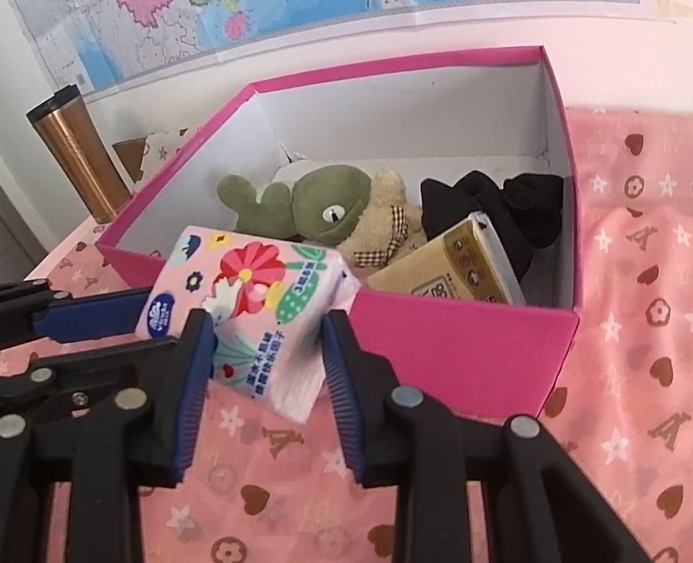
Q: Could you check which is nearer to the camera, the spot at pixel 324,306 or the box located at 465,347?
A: the spot at pixel 324,306
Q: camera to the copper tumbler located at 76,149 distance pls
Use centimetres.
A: 42.2 centimetres
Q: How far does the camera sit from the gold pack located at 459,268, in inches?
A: 7.4 inches
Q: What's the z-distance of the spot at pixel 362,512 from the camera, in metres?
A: 0.191 metres
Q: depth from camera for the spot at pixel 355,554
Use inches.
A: 6.9 inches
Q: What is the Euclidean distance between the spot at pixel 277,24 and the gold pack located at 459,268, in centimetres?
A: 32.2 centimetres
